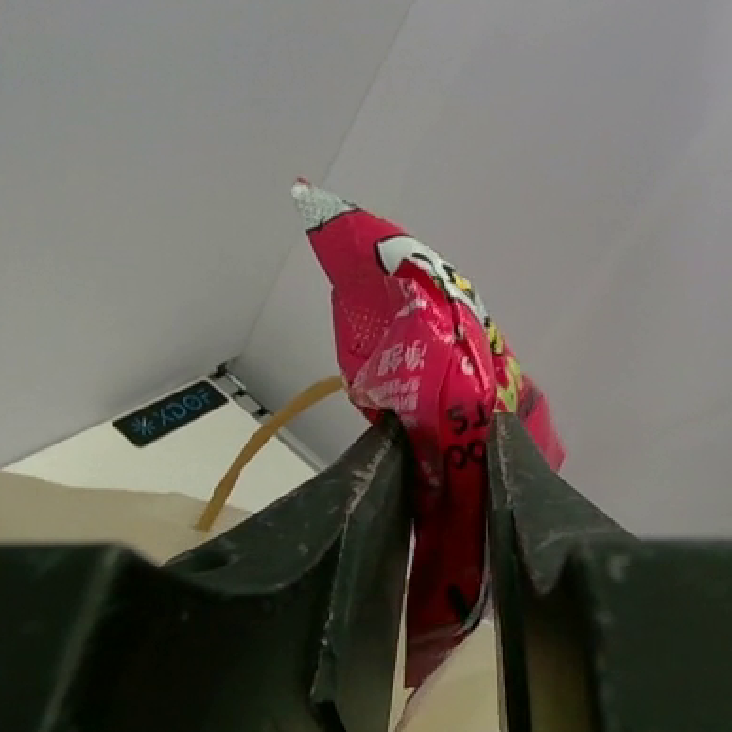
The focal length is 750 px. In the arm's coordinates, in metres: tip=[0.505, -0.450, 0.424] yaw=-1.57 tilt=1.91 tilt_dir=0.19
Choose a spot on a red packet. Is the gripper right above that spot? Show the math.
Red packet: pixel (424, 354)
Spot straight below the gripper: (448, 427)
Error right in the image ≈ -0.015 m
Error up in the image ≈ -0.013 m (measured parallel to the ground, though from here the point appears above the landing spot)
Image right, in the arm's axes = (cos(yaw), sin(yaw)) = (cos(-1.57), sin(-1.57)) = (0.001, -1.000)
Image up, in the arm's axes = (-sin(yaw), cos(yaw)) = (1.000, 0.001)
Move = error right × image right + error up × image up = -0.015 × (0.001, -1.000) + (-0.013) × (1.000, 0.001) = (-0.013, 0.015) m
Goal = tip + move = (0.505, -0.450) + (-0.013, 0.015) = (0.492, -0.435) m
Length of the move = √((-0.013)² + 0.015²) = 0.01985 m
Lined up (within 0.02 m)? 0.01985 < 0.02, so yes
